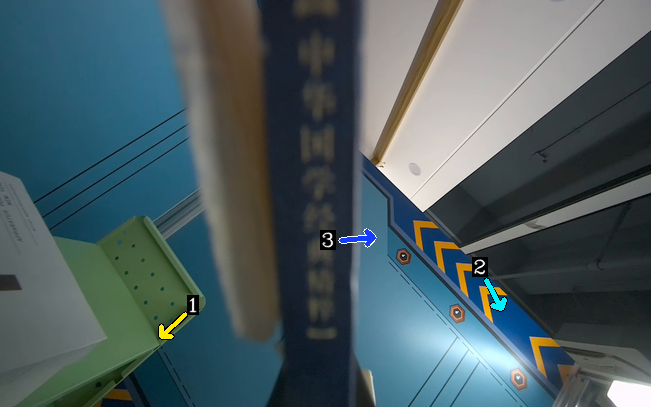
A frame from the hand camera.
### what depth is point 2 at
Close to 68.6cm.

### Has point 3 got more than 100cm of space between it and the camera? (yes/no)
No

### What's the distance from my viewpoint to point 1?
Around 39.7cm.

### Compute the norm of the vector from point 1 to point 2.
Somewhere around 81.0cm.

